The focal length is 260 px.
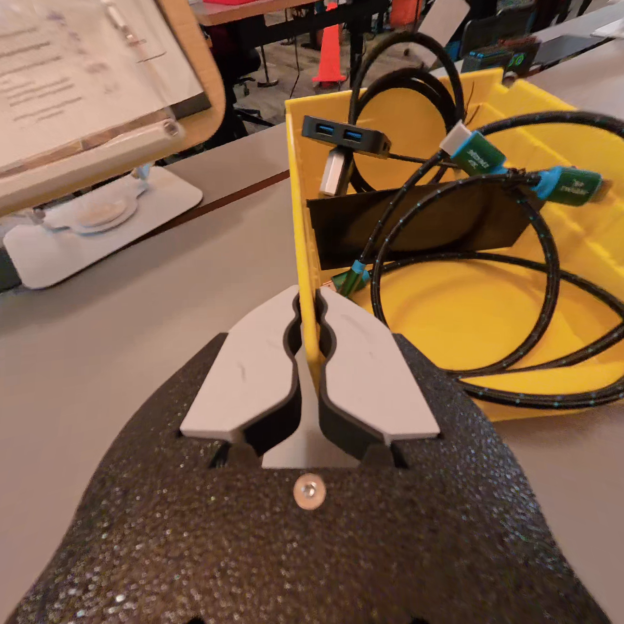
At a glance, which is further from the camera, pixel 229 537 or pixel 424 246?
pixel 424 246

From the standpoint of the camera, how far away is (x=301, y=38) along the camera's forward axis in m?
4.064

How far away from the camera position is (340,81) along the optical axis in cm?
275.9

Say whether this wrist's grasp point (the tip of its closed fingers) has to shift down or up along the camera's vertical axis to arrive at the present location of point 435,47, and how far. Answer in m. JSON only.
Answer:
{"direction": "up", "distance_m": 0.198}

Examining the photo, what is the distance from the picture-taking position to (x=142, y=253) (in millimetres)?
305

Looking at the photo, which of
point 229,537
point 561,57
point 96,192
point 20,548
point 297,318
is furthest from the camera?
point 561,57

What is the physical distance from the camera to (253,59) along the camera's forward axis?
172.6cm

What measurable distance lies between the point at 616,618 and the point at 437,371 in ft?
0.541

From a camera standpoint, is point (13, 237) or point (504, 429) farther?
point (13, 237)

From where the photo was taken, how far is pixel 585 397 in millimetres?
119

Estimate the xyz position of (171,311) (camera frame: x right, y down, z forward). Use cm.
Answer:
(-13.5, 0.0, 25.1)

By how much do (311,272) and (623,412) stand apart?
22.0 centimetres

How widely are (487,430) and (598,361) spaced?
7.14 inches

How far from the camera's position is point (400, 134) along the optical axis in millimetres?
276

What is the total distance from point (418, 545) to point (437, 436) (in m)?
0.025

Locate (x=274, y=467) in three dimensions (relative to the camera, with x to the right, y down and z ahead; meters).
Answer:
(-0.024, 0.100, 0.168)

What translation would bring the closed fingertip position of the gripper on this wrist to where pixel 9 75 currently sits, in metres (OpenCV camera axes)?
(-0.223, -0.164, 0.050)

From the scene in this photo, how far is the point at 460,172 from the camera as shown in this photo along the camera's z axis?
0.287m

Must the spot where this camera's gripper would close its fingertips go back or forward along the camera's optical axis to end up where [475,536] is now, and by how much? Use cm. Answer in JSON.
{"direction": "back", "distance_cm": 9.9}

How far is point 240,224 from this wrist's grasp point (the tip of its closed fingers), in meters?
0.221

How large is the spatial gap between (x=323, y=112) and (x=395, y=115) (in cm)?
7.3

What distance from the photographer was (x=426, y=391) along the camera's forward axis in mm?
73

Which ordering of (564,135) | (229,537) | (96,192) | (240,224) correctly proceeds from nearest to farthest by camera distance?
(229,537) → (564,135) → (240,224) → (96,192)

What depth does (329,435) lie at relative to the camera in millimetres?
76

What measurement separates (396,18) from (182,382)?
602.5 cm

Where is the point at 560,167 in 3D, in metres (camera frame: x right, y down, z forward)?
(0.146, -0.085, 0.154)

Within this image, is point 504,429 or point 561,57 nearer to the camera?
point 504,429
